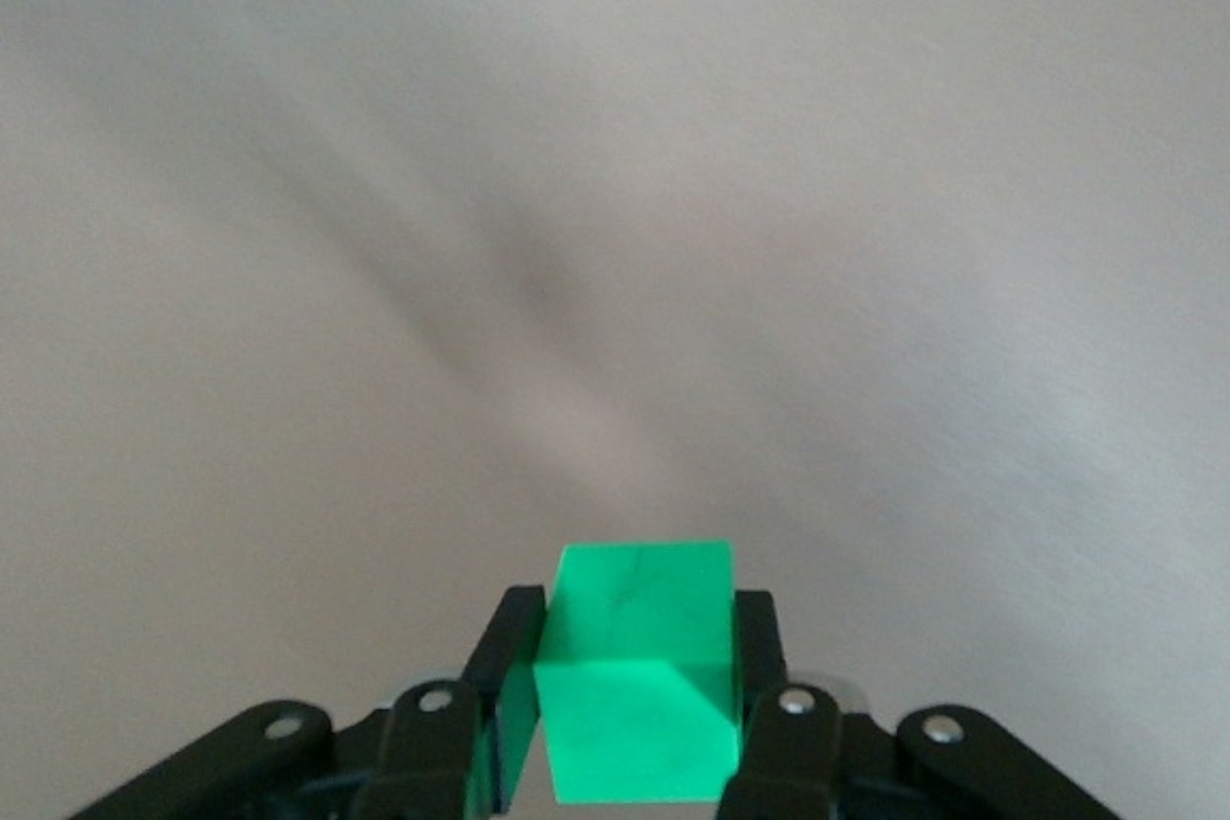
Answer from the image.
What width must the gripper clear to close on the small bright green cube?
1.3 inches

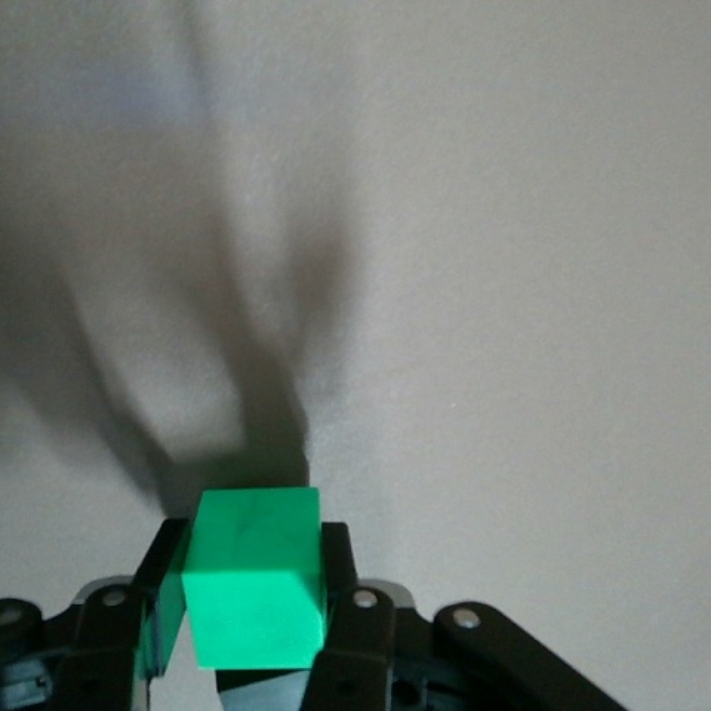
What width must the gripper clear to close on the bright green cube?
1.3 inches

